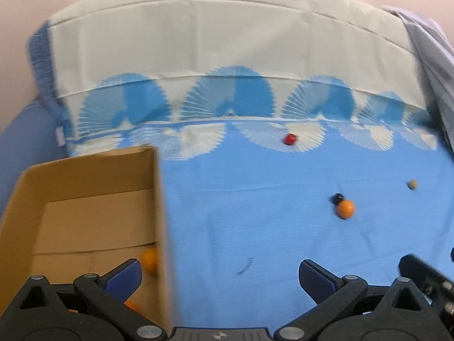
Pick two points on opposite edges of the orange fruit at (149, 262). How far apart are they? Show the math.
Real size ≈ 4.1 cm
Edge pixels: (149, 247), (149, 274)
Apparent size = 274 − 247 = 27 px
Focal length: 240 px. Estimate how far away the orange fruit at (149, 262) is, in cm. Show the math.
Distance = focal length × real size ÷ apparent size = 240 × 4.1 ÷ 27 = 36.4 cm
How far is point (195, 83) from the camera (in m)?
0.583
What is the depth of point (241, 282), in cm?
38.0
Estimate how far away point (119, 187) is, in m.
0.452
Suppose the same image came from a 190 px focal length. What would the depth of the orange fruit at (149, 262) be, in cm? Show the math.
Distance = focal length × real size ÷ apparent size = 190 × 4.1 ÷ 27 = 28.9 cm
